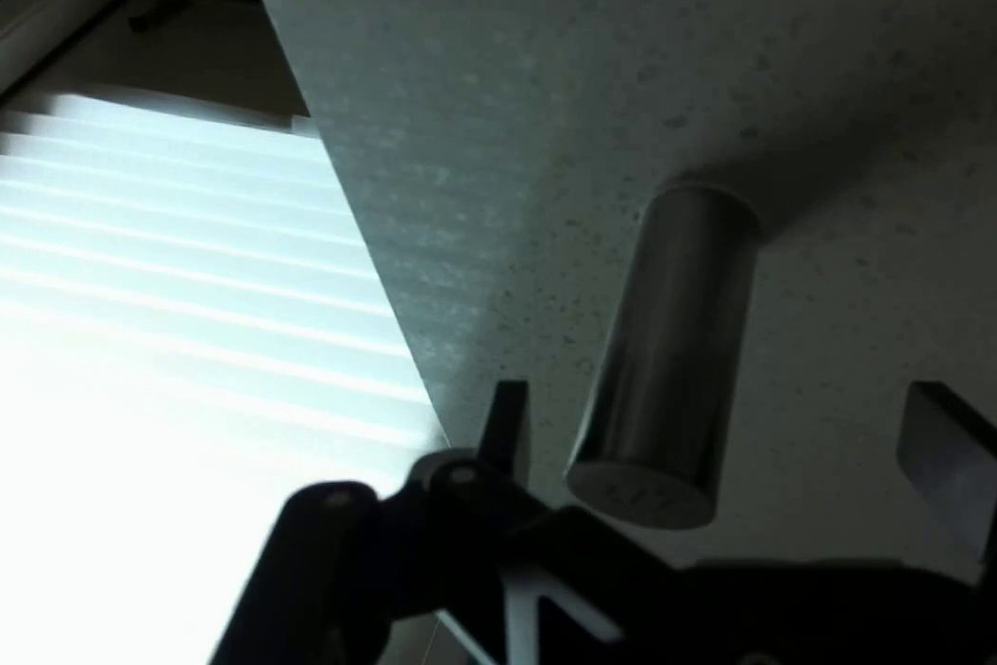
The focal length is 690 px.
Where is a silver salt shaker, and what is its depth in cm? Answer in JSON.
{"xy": [675, 353], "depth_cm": 15.2}
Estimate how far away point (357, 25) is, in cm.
16.7
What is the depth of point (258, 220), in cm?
92.4
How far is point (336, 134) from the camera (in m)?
0.201
